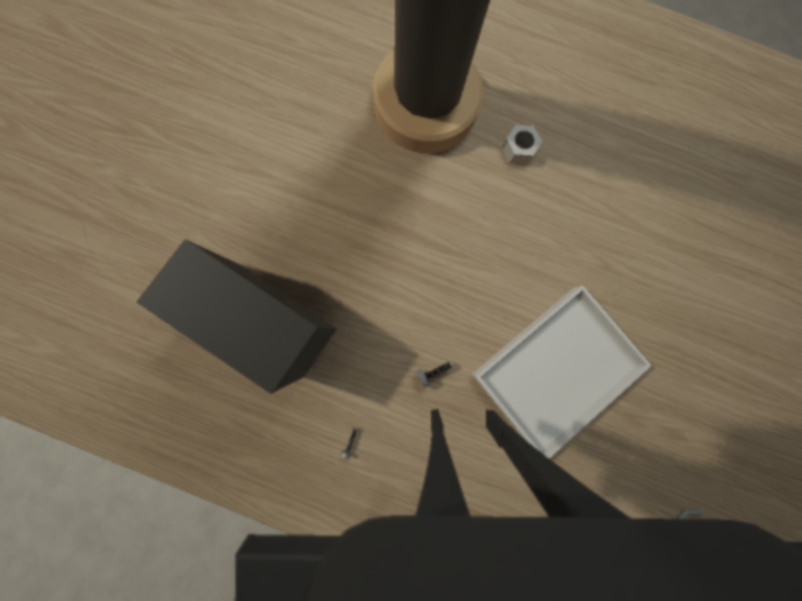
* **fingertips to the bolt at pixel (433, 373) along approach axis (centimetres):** 8.3
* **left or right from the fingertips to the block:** left
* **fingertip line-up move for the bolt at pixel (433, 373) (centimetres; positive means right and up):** (-0.5, 0.1)
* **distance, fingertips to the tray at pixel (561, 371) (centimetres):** 13.4
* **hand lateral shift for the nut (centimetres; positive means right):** 7.5
